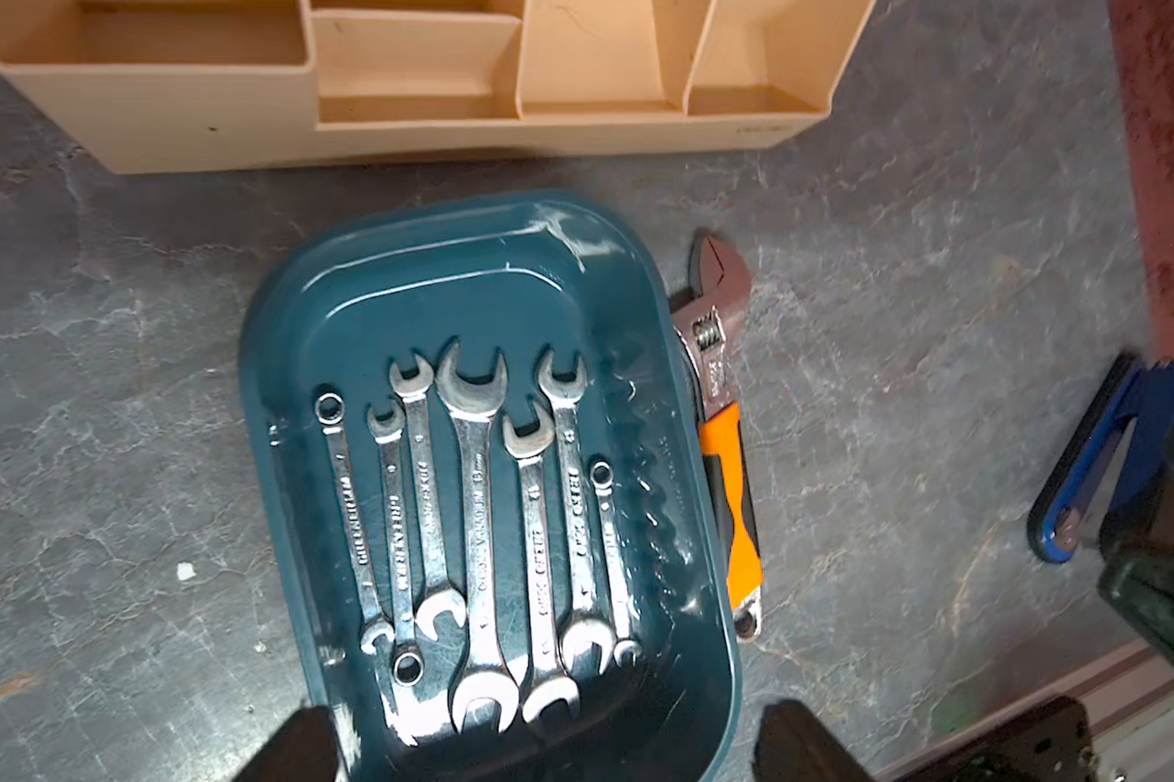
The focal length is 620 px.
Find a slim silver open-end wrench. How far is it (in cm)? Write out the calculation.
Position in the image: (329, 406)
Endpoints: (327, 390), (377, 642)
Span in pixels = sqrt((377 - 327)^2 + (642 - 390)^2) = 257 px
Actual span: about 10.8 cm
Depth = focal length * actual span / span in pixels = 620 * 10.8 / 257 = 26.1 cm
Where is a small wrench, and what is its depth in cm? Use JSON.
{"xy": [587, 633], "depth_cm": 31.0}
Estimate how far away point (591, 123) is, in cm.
27.2
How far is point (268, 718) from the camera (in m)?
0.27
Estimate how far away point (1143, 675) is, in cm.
45.5
